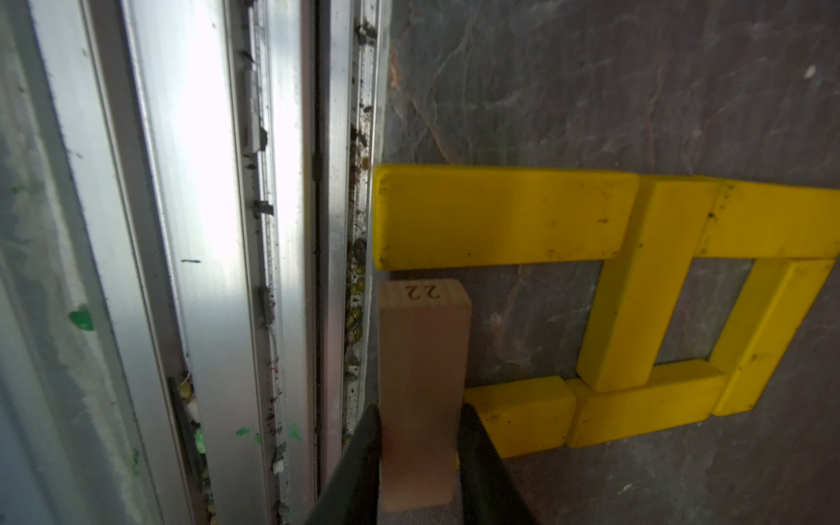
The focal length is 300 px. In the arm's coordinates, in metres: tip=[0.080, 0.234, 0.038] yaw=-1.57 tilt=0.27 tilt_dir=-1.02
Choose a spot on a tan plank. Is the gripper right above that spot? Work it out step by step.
Tan plank: at (422, 363)
Where the gripper would land: (417, 425)
Gap right in the image ≈ 0.000 m
Gap up in the image ≈ 0.025 m
Image right, in the arm's axes = (cos(yaw), sin(yaw)) = (cos(-1.57), sin(-1.57)) = (0.001, -1.000)
Image up, in the arm's axes = (-sin(yaw), cos(yaw)) = (1.000, 0.001)
Move = gap right × image right + gap up × image up = 0.000 × (0.001, -1.000) + 0.025 × (1.000, 0.001) = (0.025, 0.000) m
Target = tip + move = (0.080, 0.234) + (0.025, 0.000) = (0.105, 0.234) m
Distance to move = √(0.025² + 0.000²) = 0.025 m
Lined up (within 0.02 m)? 0.025 ≥ 0.02, so no
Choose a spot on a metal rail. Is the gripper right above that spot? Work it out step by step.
Metal rail: at (291, 228)
Where the gripper would land: (417, 425)
Gap right in the image ≈ -0.037 m
Gap up in the image ≈ 0.056 m
Image right, in the arm's axes = (cos(yaw), sin(yaw)) = (cos(-1.57), sin(-1.57)) = (0.001, -1.000)
Image up, in the arm's axes = (-sin(yaw), cos(yaw)) = (1.000, 0.001)
Move = gap right × image right + gap up × image up = -0.037 × (0.001, -1.000) + 0.056 × (1.000, 0.001) = (0.056, 0.037) m
Target = tip + move = (0.080, 0.234) + (0.056, 0.037) = (0.136, 0.271) m
Distance to move = √(0.056² + 0.037²) = 0.067 m
Lined up (within 0.02 m)? 0.067 ≥ 0.02, so no
